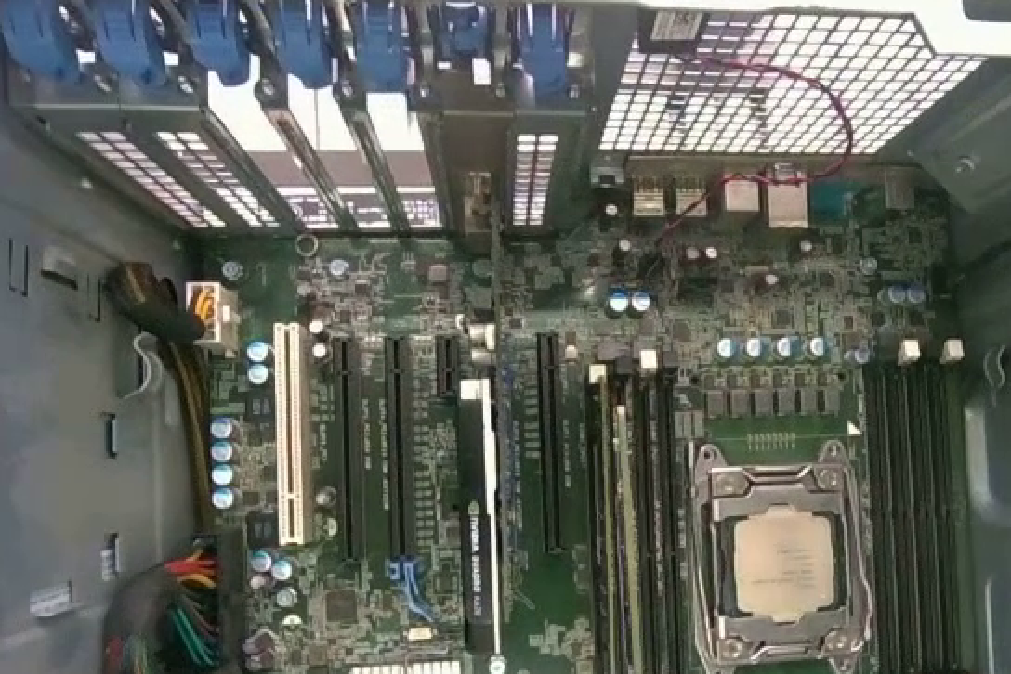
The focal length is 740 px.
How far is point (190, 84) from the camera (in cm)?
18.9
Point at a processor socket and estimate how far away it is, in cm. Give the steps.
Position in the image: (779, 563)
Edges: (769, 466), (786, 659)
Apparent size = √((786 - 769)² + (659 - 466)²) = 194 px
Real size ≈ 8.2 cm
Distance from the camera = focal length × real size / apparent size = 740 × 8.2 / 194 = 31.3 cm
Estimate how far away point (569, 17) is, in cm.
18.5
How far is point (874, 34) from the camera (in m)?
0.21
